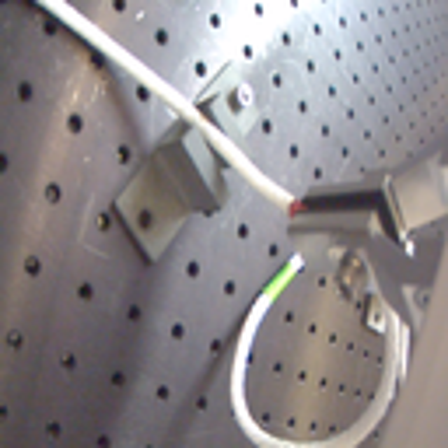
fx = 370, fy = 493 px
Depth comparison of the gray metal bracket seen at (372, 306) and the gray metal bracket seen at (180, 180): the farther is the gray metal bracket seen at (372, 306).
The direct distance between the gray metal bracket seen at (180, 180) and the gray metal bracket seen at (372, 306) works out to 18 centimetres.
